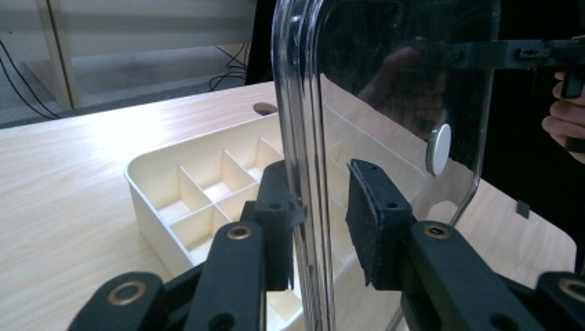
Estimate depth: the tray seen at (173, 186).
32 cm
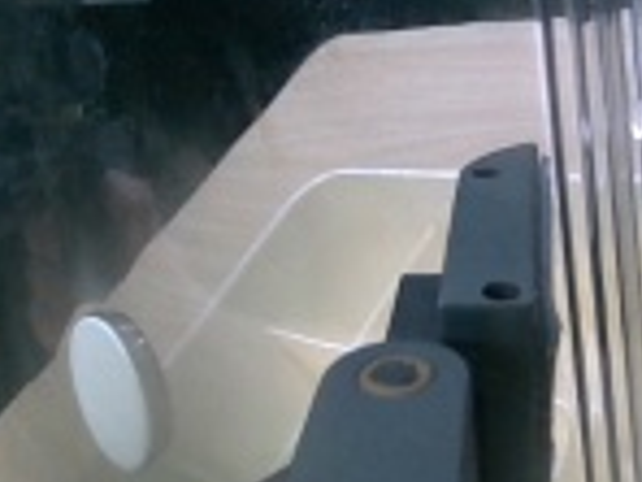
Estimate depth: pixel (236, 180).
22 cm
